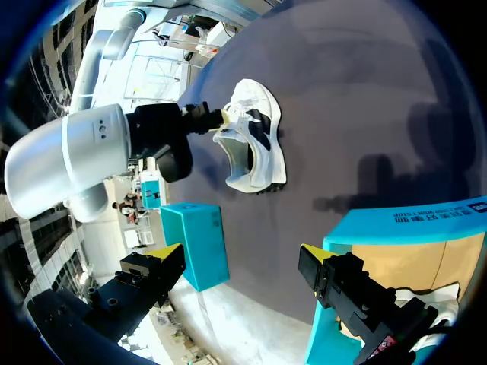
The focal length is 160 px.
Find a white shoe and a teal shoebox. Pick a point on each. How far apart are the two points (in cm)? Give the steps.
White shoe: pixel (247, 136), depth: about 29.6 cm
Teal shoebox: pixel (192, 224), depth: about 47.8 cm
Difference in the image plane: about 27.2 cm
Depth difference = 47.8 - 29.6 = 18.2 cm
Distance = sqrt(difference in the image plane^2 + depth difference^2) = sqrt(27.2^2 + 18.2^2) = 32.7 cm
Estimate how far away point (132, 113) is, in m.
0.16
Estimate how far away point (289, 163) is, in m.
0.33
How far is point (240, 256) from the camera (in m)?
0.49
